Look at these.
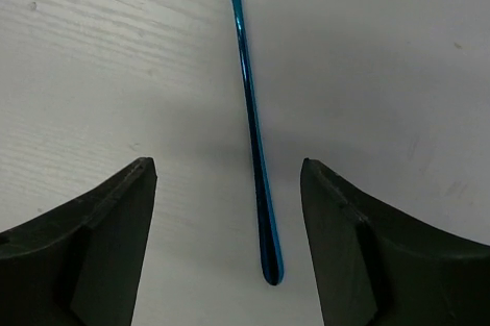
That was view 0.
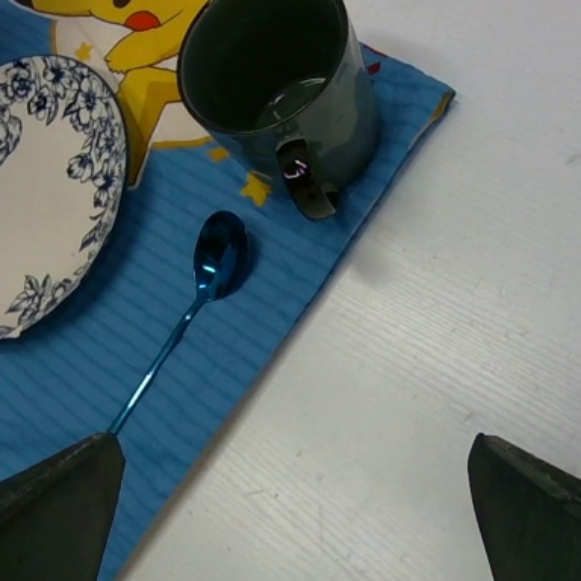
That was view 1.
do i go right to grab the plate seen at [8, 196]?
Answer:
no
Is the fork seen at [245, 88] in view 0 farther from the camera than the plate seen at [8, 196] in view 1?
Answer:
no
